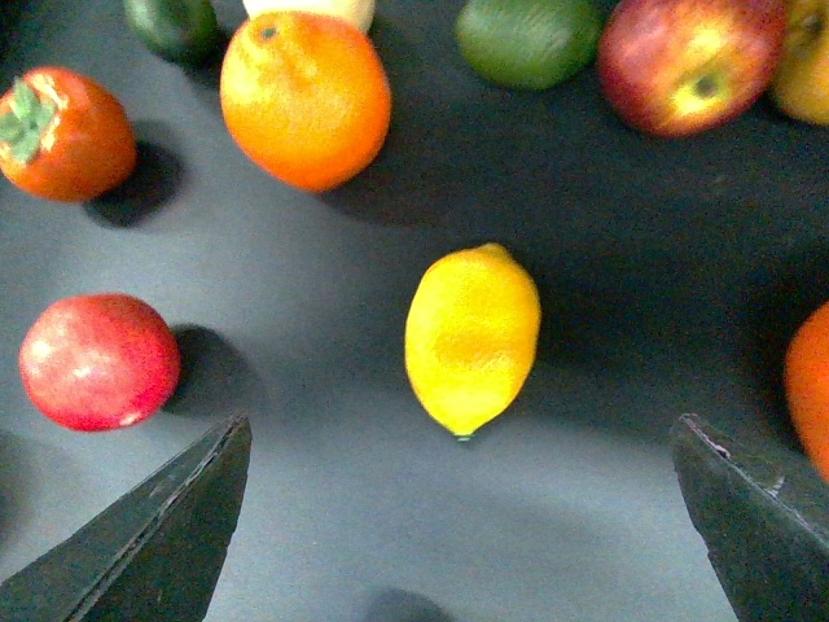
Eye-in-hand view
Along the gripper's pointing direction, the red apple near (99, 355) lies ahead of the fingertips by 148 millimeters.
The TCP must translate sideways to align with the lemon near (473, 320), by 18 millimeters right.
Ignoring sideways offset, the lemon near (473, 320) is ahead of the fingertips along the tool axis by 126 millimeters.
To line the gripper up with the red apple near (99, 355), it needs to move 176 millimeters left.
